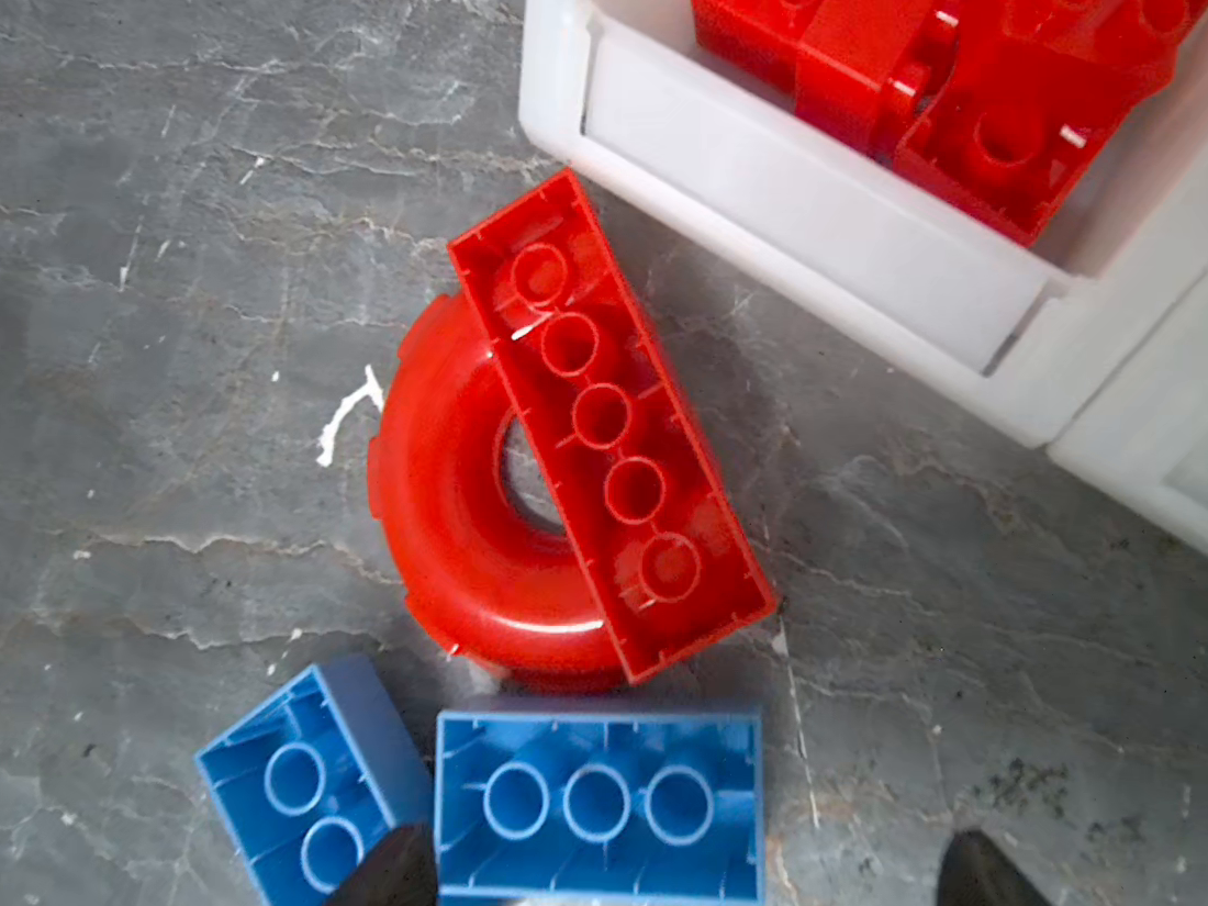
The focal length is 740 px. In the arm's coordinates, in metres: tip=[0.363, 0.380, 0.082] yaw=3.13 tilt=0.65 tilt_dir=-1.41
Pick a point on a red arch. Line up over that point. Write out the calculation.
Red arch: at (439, 498)
Where the gripper would land: (713, 769)
Gap right in the picture ~ -0.061 m
Gap up in the picture ~ 0.050 m
Picture right, in the arm's axes = (cos(yaw), sin(yaw)) = (cos(3.13), sin(3.13)) = (-1.000, 0.012)
Picture up, in the arm's axes = (-sin(yaw), cos(yaw)) = (-0.012, -1.000)
Move = gap right * picture right + gap up * picture up = -0.061 * (-1.000, 0.012) + 0.050 * (-0.012, -1.000) = (0.060, -0.051) m
New position = tip + move = (0.363, 0.380) + (0.060, -0.051) = (0.423, 0.329) m
Distance to move = sqrt(0.060**2 + (-0.051)**2) = 0.079 m
Already lined up (within 0.02 m)? 0.079 >= 0.02, so no
